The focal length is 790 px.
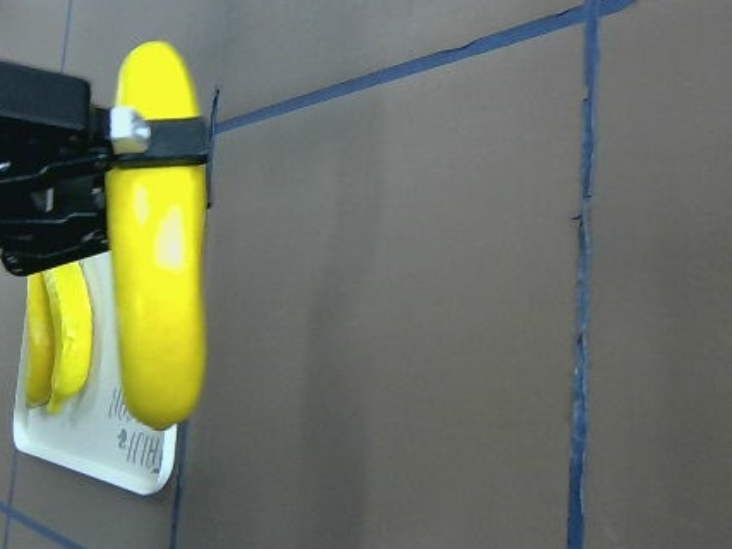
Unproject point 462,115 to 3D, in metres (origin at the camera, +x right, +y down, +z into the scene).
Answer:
(0.056, -0.092, 0.455)

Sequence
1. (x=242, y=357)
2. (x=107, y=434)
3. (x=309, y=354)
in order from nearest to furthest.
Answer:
(x=309, y=354) < (x=242, y=357) < (x=107, y=434)

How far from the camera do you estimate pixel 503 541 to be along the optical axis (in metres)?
0.40

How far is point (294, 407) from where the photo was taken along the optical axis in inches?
21.00

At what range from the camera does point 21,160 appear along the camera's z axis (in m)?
0.36

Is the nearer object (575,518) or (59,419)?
(575,518)

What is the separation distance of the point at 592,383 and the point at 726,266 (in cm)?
8.4

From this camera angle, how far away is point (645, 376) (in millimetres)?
357

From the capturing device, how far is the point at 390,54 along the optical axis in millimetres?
505

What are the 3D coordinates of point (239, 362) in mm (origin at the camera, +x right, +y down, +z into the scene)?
(-90, 63, 583)

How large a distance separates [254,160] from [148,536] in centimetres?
30.3

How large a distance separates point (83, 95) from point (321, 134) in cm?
21.4

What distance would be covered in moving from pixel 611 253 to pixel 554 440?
9.6cm

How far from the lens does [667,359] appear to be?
0.35 meters

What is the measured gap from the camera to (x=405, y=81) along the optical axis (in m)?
0.49

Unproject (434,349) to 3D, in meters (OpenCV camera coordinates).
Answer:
(0.039, 0.042, 0.450)

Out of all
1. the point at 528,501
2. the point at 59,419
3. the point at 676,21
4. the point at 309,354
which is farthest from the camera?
the point at 59,419

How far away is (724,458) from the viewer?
328mm

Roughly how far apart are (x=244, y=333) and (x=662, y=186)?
1.074 ft

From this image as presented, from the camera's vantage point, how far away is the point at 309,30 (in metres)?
0.57

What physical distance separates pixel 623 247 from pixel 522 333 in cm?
7.1

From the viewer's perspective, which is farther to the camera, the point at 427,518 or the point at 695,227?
the point at 427,518
